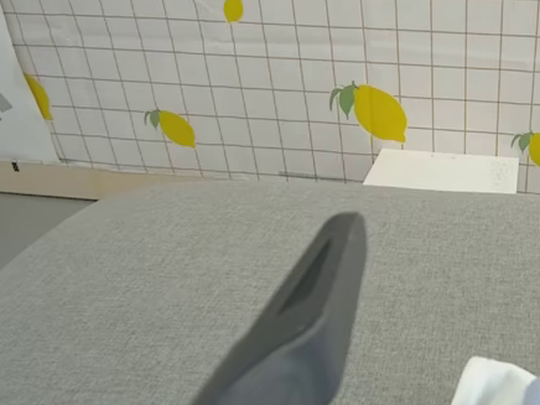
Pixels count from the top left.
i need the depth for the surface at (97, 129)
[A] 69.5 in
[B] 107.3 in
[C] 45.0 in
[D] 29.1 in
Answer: C
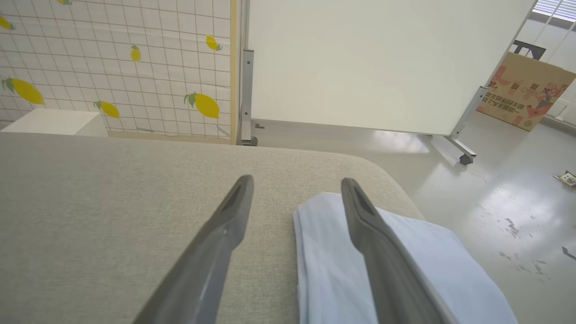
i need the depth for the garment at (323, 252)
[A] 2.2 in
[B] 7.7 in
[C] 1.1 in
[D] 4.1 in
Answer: B
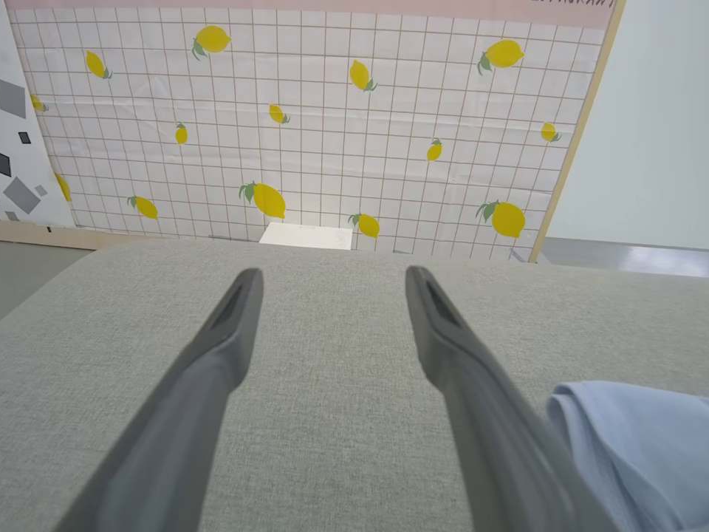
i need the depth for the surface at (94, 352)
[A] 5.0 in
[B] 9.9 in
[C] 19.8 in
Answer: B
